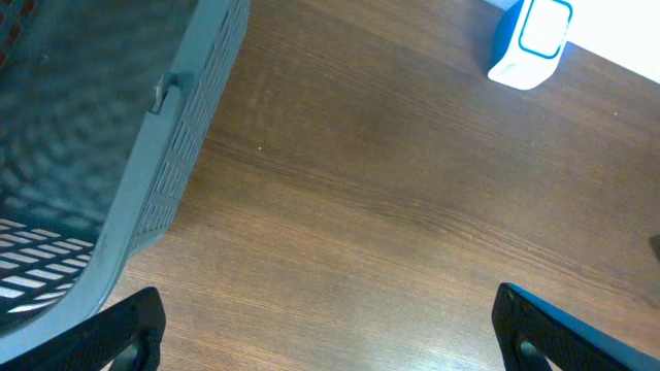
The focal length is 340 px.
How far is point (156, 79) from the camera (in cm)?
45.3
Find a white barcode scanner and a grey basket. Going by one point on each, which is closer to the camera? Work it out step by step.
White barcode scanner: pixel (532, 27), depth ≈ 51.2 cm
Grey basket: pixel (101, 138), depth ≈ 43.0 cm
Compare the depths: 43.0 < 51.2
Answer: grey basket
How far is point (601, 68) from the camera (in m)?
0.629
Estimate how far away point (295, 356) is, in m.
0.454
